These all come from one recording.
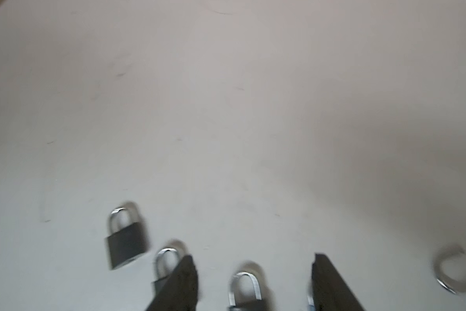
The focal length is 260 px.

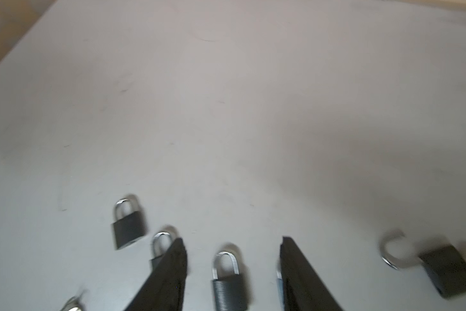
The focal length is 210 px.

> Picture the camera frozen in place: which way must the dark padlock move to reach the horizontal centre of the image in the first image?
Right.
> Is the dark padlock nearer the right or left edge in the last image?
Left.
